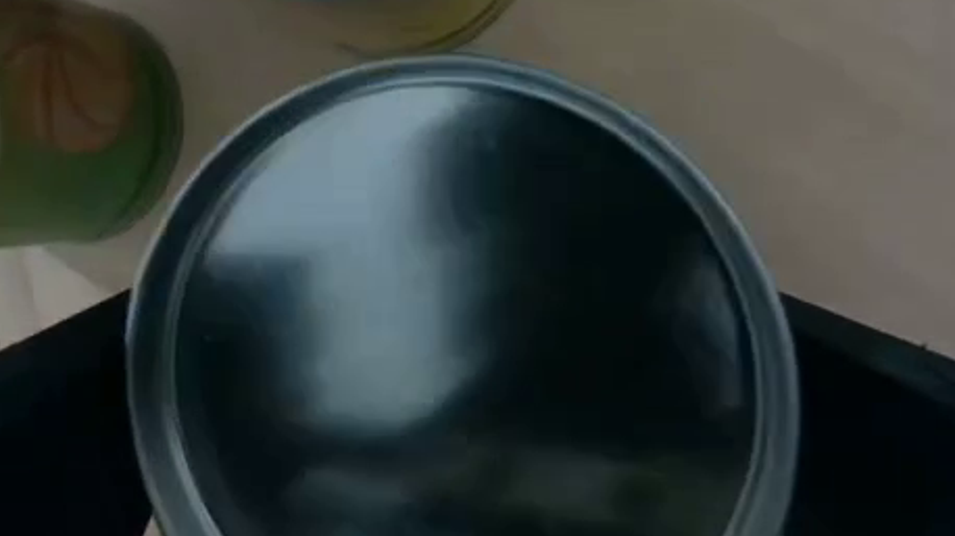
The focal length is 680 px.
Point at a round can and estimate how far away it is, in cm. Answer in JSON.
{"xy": [463, 347], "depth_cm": 7.9}
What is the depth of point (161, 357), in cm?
8.3
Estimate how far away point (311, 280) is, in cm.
8.2
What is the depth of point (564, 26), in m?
0.162
